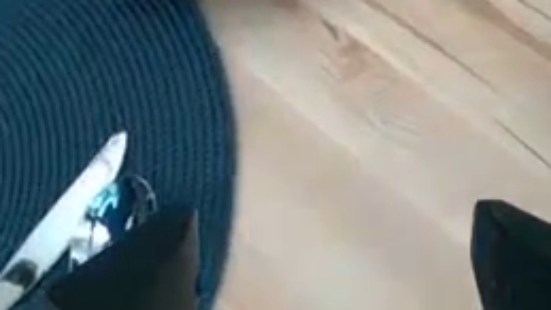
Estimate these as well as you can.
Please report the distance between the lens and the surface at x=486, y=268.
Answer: 4.0 in from the camera.
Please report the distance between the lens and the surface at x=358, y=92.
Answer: 12.9 in from the camera.
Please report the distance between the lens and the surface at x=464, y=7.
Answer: 12.8 in from the camera.
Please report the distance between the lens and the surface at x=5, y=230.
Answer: 13.7 in from the camera.
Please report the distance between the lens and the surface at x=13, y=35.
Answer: 14.9 in from the camera.
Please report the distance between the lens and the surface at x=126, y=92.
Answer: 14.0 in from the camera.
